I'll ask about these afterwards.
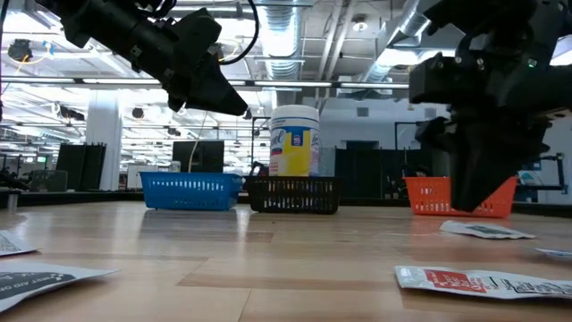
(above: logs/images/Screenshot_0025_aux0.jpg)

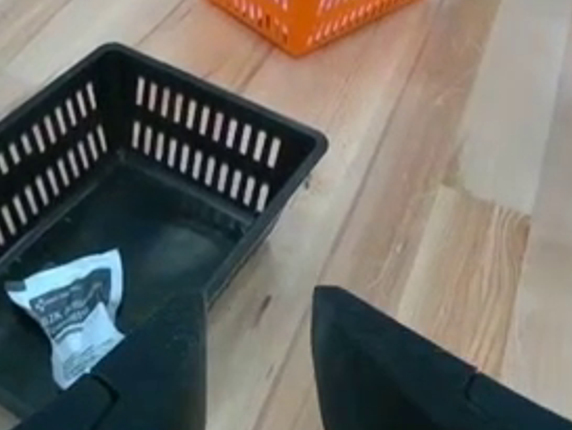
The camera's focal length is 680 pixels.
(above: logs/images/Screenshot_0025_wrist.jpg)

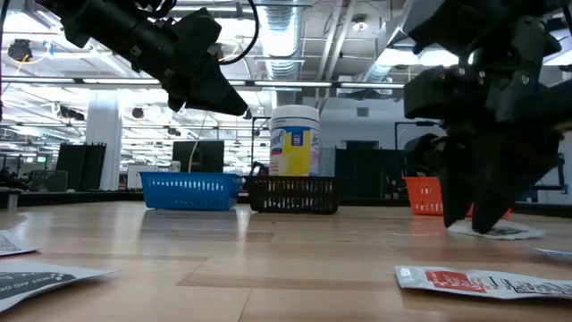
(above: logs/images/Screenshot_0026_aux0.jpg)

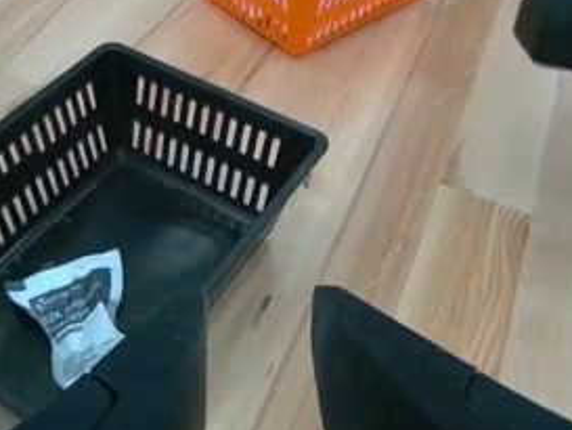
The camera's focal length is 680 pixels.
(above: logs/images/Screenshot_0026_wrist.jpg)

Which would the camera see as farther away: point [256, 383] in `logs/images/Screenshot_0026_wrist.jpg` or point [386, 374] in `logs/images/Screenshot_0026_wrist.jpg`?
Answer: point [256, 383] in `logs/images/Screenshot_0026_wrist.jpg`
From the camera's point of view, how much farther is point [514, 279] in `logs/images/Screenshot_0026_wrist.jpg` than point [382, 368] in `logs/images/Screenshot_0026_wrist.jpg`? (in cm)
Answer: 23.6
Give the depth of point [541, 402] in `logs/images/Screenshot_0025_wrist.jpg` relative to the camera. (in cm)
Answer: 27.6
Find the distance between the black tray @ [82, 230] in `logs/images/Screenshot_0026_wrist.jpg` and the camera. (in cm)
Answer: 29.8
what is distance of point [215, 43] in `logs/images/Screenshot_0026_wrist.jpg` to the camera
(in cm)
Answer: 40.7
